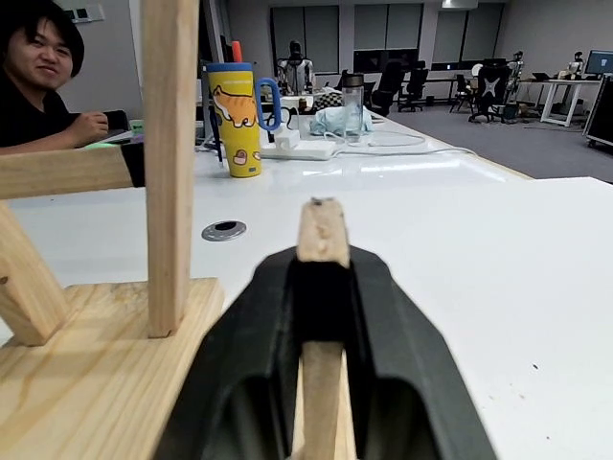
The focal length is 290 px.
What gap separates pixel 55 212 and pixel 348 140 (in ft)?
1.959

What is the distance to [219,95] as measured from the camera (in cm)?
51.5

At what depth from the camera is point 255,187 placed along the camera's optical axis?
47.1 centimetres

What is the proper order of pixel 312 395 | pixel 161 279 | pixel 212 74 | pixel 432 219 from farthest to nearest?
pixel 212 74 → pixel 432 219 → pixel 161 279 → pixel 312 395

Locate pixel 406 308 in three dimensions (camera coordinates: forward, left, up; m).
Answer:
(0.064, -0.021, -0.014)

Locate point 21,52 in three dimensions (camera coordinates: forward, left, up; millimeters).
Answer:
(792, 816, 542)

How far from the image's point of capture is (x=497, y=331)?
20.4 centimetres

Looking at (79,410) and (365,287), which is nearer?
(365,287)

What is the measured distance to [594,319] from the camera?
0.208m

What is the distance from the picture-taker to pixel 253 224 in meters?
0.355

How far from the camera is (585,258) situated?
10.63 inches

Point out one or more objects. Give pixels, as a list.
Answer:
- short wooden bar (324, 230)

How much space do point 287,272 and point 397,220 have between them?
0.970 feet

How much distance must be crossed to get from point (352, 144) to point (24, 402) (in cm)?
68.3

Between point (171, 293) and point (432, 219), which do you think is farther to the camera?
point (432, 219)

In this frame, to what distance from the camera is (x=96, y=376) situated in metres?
0.160

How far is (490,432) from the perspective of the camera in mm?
148

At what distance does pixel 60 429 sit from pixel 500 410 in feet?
0.730
